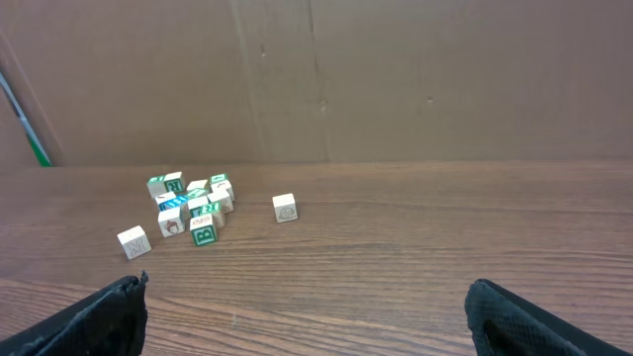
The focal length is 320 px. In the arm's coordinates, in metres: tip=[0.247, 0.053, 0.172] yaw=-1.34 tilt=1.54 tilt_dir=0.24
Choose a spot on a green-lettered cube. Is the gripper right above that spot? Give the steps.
Green-lettered cube: pixel (201, 223)
Spot straight below the gripper: below the image
Gap right in the image ≈ -0.177 m
Gap up in the image ≈ 0.295 m
Image right, in the arm's axes = (cos(yaw), sin(yaw)) = (cos(-1.34), sin(-1.34)) = (0.229, -0.973)
Image up, in the arm's axes = (-sin(yaw), cos(yaw)) = (0.973, 0.229)
Move = gap right × image right + gap up × image up = -0.177 × (0.229, -0.973) + 0.295 × (0.973, 0.229) = (0.247, 0.240) m
Target = tip + move = (0.247, 0.053) + (0.247, 0.240) = (0.494, 0.293) m
Distance to move = √(0.247² + 0.240²) = 0.344 m
Lined up (within 0.02 m)? 0.344 ≥ 0.02, so no
